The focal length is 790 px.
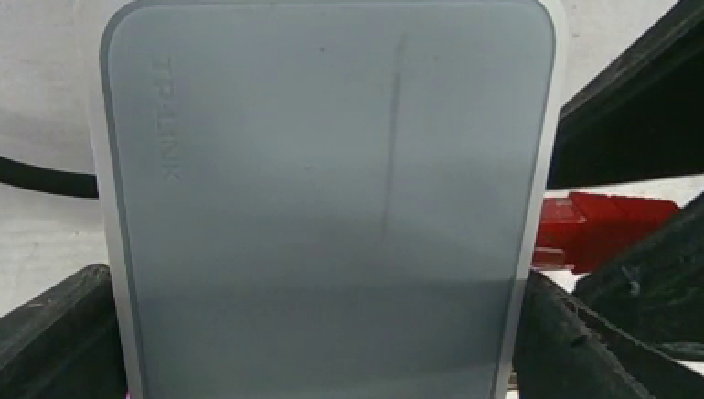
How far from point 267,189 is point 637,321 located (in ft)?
0.206

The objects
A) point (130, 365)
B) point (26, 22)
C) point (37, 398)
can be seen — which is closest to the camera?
point (37, 398)

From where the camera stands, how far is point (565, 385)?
0.352 ft

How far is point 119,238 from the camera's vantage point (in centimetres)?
12.0

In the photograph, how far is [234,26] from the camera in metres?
0.106

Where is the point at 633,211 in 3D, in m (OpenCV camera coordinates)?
(0.052, 0.002, 0.147)

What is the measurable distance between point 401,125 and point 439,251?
0.024m

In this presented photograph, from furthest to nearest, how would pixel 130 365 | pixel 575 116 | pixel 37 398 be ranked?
pixel 575 116 → pixel 130 365 → pixel 37 398

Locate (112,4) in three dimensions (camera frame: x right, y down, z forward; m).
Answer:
(-0.031, -0.025, 0.102)

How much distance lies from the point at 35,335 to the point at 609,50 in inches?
9.40

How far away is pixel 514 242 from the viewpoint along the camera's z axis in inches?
5.18

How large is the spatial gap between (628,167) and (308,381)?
0.080 m

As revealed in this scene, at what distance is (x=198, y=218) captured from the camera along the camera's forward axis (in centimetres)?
12.0

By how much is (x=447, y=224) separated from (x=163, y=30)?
0.053 metres

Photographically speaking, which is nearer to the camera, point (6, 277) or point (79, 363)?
point (79, 363)

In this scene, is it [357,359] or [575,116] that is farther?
[575,116]

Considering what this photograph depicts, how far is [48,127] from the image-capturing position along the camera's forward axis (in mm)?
210

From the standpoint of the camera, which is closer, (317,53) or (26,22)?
(317,53)

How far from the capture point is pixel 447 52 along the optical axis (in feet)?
0.369

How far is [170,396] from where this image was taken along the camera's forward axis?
138 mm

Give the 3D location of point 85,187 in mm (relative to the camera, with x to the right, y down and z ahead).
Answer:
(-74, -3, 218)

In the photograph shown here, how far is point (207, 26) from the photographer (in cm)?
10.5
